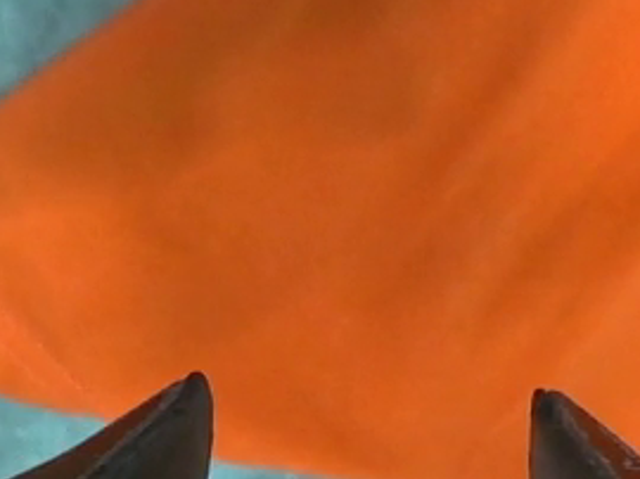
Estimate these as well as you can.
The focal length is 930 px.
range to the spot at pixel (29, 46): 7 inches.
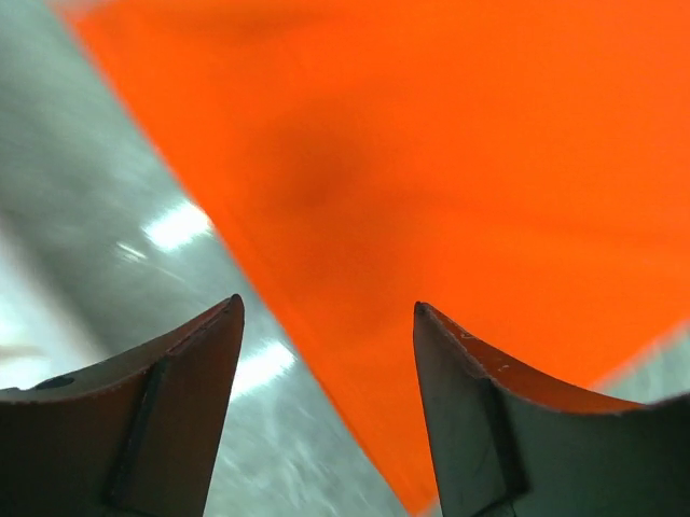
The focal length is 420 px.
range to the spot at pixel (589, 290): 14 inches.
